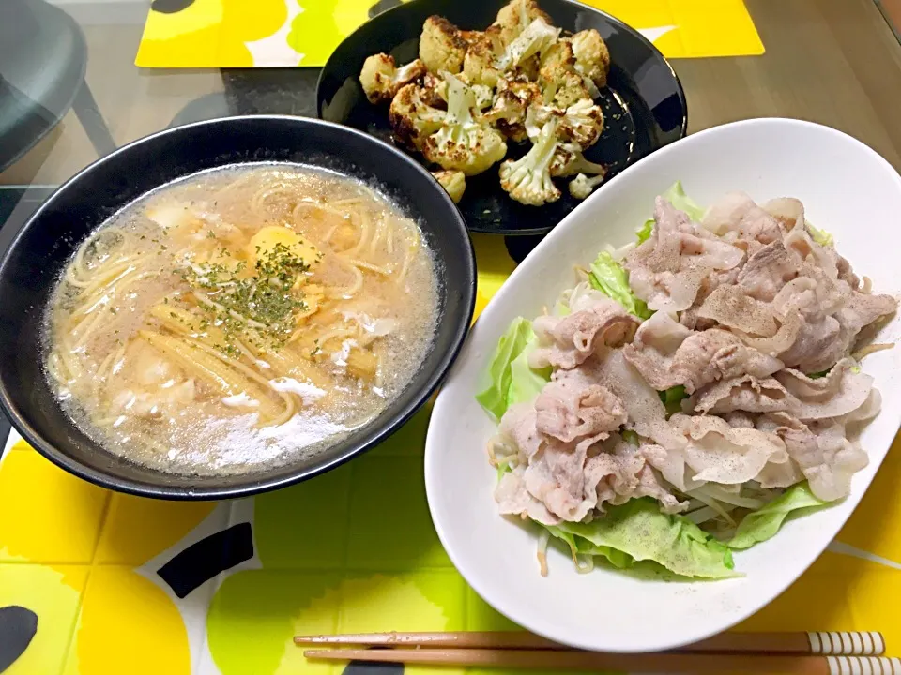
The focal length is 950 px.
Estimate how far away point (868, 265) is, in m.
0.41
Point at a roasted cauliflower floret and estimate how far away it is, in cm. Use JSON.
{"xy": [464, 134], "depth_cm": 46.8}
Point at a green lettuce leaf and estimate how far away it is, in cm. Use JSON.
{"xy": [649, 540], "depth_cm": 34.9}
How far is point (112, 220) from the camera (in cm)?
42.9
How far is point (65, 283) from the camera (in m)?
0.41
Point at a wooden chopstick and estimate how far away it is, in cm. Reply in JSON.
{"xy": [533, 640], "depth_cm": 35.1}
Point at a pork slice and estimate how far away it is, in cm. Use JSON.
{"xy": [677, 260], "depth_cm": 39.6}
